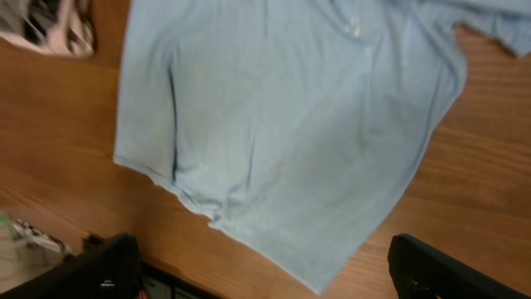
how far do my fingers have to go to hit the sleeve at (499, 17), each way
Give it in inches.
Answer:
right by 9.1 inches, then up by 3.1 inches, then forward by 8.8 inches
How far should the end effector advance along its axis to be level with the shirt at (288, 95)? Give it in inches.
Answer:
11.2 inches
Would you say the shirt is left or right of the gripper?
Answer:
right
